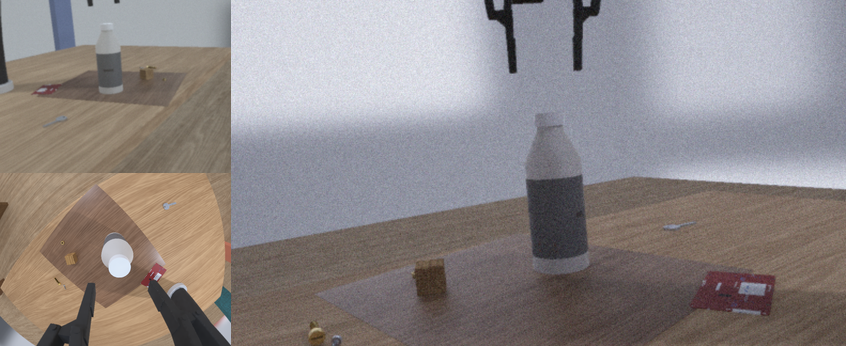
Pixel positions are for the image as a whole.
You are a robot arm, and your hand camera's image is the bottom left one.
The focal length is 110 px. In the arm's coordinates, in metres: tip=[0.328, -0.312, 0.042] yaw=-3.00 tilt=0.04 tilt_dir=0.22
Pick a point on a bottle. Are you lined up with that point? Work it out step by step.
Bottle: at (118, 261)
Spot straight below the gripper: (120, 269)
Gap right in the picture ≈ -0.003 m
Gap up in the picture ≈ 0.013 m
Picture right, in the arm's axes = (cos(yaw), sin(yaw)) = (cos(-3.00), sin(-3.00)) = (-0.990, -0.141)
Picture up, in the arm's axes = (-sin(yaw), cos(yaw)) = (0.141, -0.990)
Move = gap right * picture right + gap up * picture up = -0.003 * (-0.990, -0.141) + 0.013 * (0.141, -0.990) = (0.005, -0.012) m
Target = tip + move = (0.328, -0.312) + (0.005, -0.012) = (0.333, -0.324) m
Distance to move = sqrt(0.005^2 + (-0.012)^2) = 0.013 m
Lined up (within 0.02 m)? 0.013 < 0.02, so yes
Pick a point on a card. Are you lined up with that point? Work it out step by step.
Card: at (153, 274)
Spot straight below the gripper: (120, 269)
Gap right in the picture ≈ 0.129 m
Gap up in the picture ≈ -0.099 m
Picture right, in the arm's axes = (cos(yaw), sin(yaw)) = (cos(-3.00), sin(-3.00)) = (-0.990, -0.141)
Picture up, in the arm's axes = (-sin(yaw), cos(yaw)) = (0.141, -0.990)
Move = gap right * picture right + gap up * picture up = 0.129 * (-0.990, -0.141) + (-0.099) * (0.141, -0.990) = (-0.142, 0.080) m
Target = tip + move = (0.328, -0.312) + (-0.142, 0.080) = (0.186, -0.232) m
Distance to move = sqrt((-0.142)^2 + 0.080^2) = 0.163 m
Lined up (within 0.02 m)? 0.163 >= 0.02, so no
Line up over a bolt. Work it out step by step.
Bolt: at (57, 281)
Spot straight below the gripper: (120, 269)
Gap right in the picture ≈ -0.192 m
Gap up in the picture ≈ -0.125 m
Picture right, in the arm's axes = (cos(yaw), sin(yaw)) = (cos(-3.00), sin(-3.00)) = (-0.990, -0.141)
Picture up, in the arm's axes = (-sin(yaw), cos(yaw)) = (0.141, -0.990)
Move = gap right * picture right + gap up * picture up = -0.192 * (-0.990, -0.141) + (-0.125) * (0.141, -0.990) = (0.172, 0.151) m
Target = tip + move = (0.328, -0.312) + (0.172, 0.151) = (0.500, -0.161) m
Distance to move = sqrt(0.172^2 + 0.151^2) = 0.229 m
Lined up before moving (within 0.02 m)? 0.229 >= 0.02, so no
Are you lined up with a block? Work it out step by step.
Block: at (71, 258)
Spot straight below the gripper: (120, 269)
Gap right in the picture ≈ -0.119 m
Gap up in the picture ≈ -0.034 m (measured in the arm's xy plane; from this camera angle, the point appears above the landing spot)
Picture right, in the arm's axes = (cos(yaw), sin(yaw)) = (cos(-3.00), sin(-3.00)) = (-0.990, -0.141)
Picture up, in the arm's axes = (-sin(yaw), cos(yaw)) = (0.141, -0.990)
Move = gap right * picture right + gap up * picture up = -0.119 * (-0.990, -0.141) + (-0.034) * (0.141, -0.990) = (0.113, 0.050) m
Target = tip + move = (0.328, -0.312) + (0.113, 0.050) = (0.441, -0.262) m
Distance to move = sqrt(0.113^2 + 0.050^2) = 0.124 m
Lined up (within 0.02 m)? 0.124 >= 0.02, so no
